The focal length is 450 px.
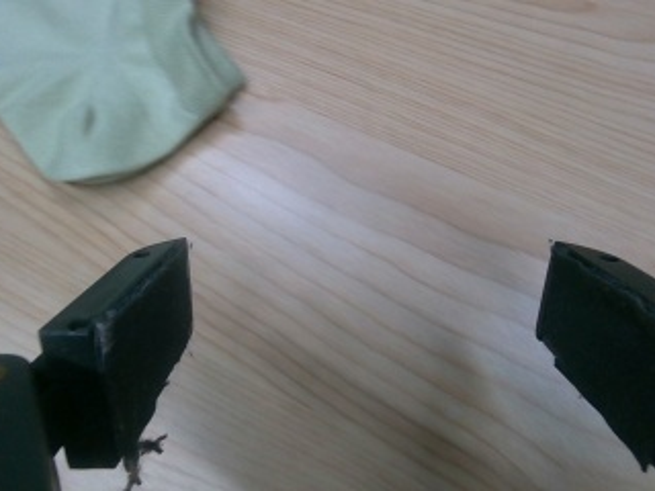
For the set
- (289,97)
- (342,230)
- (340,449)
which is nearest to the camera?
(340,449)

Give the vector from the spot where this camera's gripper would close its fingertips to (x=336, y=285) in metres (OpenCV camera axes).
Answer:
(-0.004, 0.006, 0.022)

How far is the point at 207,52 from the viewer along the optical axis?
16.7 centimetres

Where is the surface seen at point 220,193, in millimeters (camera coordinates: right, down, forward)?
(-36, -17, 148)

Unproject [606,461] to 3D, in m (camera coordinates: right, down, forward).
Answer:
(0.071, 0.055, 0.113)

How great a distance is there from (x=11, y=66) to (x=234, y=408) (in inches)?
6.20

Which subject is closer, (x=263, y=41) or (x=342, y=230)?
(x=342, y=230)

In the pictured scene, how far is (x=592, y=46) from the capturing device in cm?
16.9

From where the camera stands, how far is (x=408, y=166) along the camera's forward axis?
150mm

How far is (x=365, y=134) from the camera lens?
15.6 cm

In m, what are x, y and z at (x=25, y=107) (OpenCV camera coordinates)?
(-0.112, -0.051, 0.162)

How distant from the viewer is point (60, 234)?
5.65 inches

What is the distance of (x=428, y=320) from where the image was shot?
129mm

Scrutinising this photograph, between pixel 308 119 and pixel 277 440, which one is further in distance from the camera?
pixel 308 119

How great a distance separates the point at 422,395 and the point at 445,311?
0.081 feet

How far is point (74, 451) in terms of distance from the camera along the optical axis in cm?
6.7

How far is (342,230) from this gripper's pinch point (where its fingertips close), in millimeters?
31

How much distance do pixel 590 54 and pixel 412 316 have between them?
125 millimetres

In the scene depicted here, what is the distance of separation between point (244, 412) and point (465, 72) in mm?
140

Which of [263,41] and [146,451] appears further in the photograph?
[263,41]

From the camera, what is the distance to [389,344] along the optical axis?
126mm

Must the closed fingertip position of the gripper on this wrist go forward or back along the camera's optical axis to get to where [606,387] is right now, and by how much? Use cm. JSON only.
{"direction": "back", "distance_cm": 3.5}

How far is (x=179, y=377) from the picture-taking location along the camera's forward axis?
0.408 feet

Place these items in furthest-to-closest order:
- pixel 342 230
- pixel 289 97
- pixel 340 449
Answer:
pixel 289 97
pixel 342 230
pixel 340 449

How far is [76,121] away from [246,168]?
62 mm

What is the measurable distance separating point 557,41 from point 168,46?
0.146 m

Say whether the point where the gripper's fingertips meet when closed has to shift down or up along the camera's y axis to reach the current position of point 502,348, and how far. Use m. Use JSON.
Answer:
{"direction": "down", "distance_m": 0.023}
